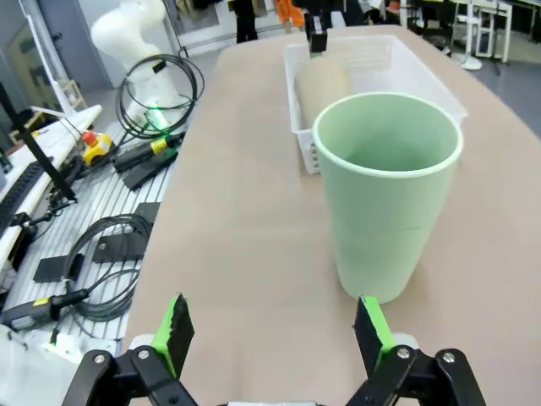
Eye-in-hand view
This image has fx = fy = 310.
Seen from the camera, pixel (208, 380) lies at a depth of 23.4 centimeters.
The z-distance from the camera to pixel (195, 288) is 30.1 centimeters.
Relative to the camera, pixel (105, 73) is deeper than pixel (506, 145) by 342.9 centimeters.
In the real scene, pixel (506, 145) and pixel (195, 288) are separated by 46.2 centimeters, point to point.
